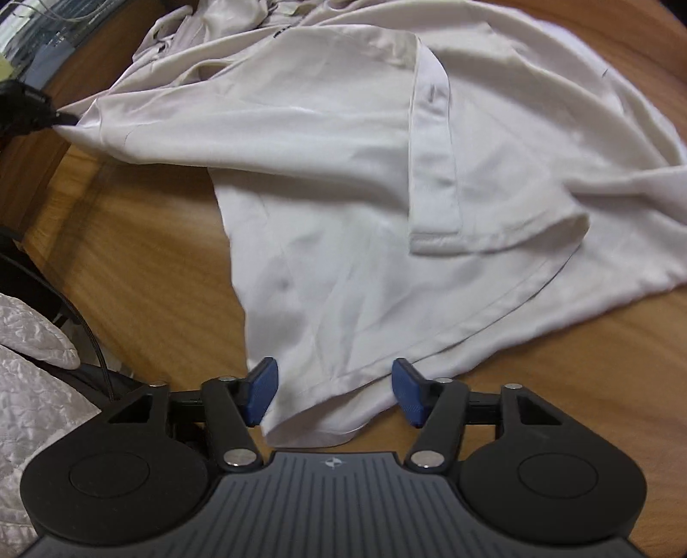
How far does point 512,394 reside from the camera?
8.0 cm

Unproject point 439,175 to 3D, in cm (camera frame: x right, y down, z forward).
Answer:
(7.2, -7.5, 20.1)

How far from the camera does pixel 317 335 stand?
203 millimetres

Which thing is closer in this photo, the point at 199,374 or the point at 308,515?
the point at 308,515

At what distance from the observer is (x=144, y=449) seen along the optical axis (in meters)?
0.052

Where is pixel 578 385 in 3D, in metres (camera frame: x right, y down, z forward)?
(0.153, 0.062, 0.151)

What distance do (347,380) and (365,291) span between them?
2.23 inches

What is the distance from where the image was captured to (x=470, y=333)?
6.98 inches

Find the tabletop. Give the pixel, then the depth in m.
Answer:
(142,266), 0.256 m

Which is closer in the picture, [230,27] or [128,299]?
[128,299]

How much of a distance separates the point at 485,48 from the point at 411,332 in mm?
257

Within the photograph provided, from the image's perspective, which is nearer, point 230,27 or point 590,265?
point 590,265

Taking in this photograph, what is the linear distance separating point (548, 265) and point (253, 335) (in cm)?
20.0

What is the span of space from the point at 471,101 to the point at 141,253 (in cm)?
32.2

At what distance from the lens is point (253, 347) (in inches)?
8.11

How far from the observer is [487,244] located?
0.186 m

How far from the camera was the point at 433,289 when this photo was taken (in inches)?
7.54

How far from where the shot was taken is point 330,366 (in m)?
0.195
